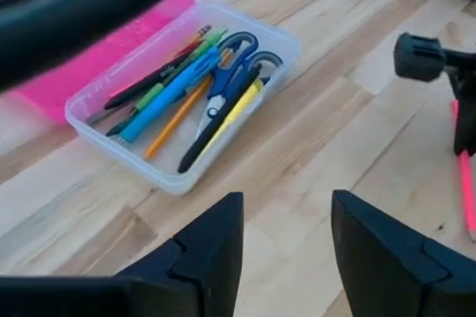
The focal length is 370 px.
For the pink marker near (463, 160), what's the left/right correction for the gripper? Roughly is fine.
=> 187 mm right
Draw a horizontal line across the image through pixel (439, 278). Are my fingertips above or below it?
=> above
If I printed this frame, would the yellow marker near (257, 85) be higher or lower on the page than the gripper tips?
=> higher
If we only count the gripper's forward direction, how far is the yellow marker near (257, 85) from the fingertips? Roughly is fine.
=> ~270 mm
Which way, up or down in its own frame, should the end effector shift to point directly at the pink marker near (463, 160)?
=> down
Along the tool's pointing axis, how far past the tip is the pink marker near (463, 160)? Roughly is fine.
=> ~229 mm
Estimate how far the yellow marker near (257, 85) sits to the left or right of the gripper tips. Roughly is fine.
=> 10 mm left
